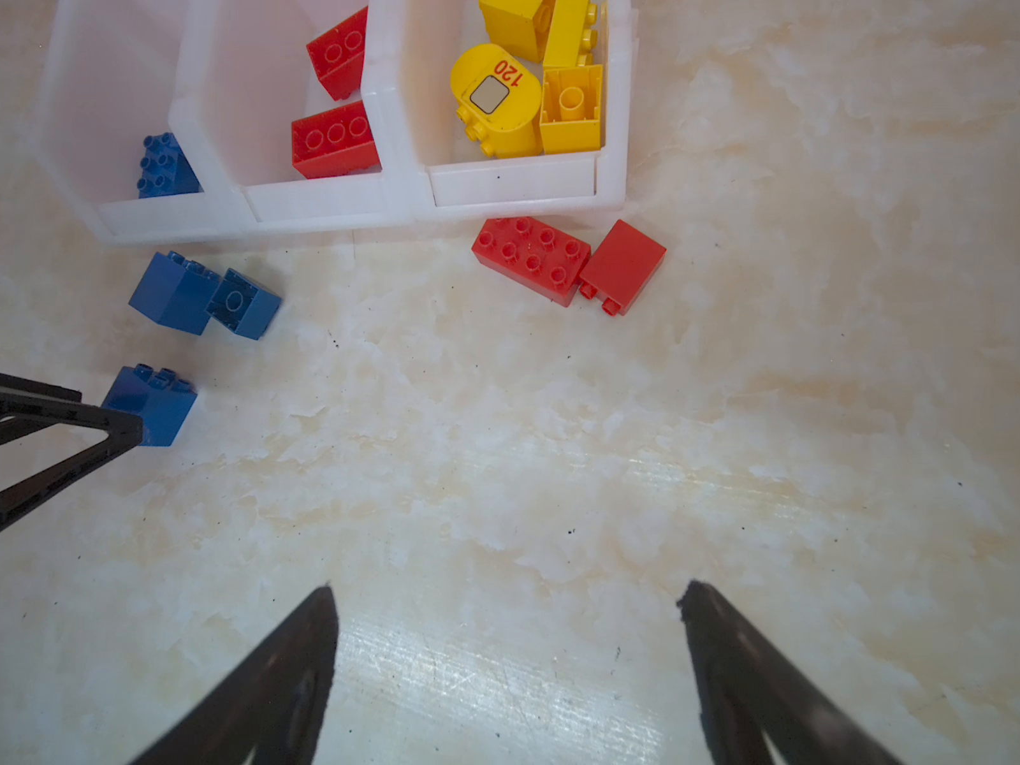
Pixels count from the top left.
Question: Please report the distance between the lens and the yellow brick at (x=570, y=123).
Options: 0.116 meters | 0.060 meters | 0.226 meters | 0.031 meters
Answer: 0.226 meters

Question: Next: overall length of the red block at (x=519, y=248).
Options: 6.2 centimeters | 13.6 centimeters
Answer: 6.2 centimeters

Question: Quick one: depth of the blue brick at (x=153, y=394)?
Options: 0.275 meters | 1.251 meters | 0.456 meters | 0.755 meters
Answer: 0.275 meters

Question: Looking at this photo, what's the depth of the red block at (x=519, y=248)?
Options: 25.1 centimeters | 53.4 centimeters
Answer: 25.1 centimeters

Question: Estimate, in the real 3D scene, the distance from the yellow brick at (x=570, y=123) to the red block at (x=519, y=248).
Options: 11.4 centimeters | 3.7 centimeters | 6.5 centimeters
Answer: 6.5 centimeters

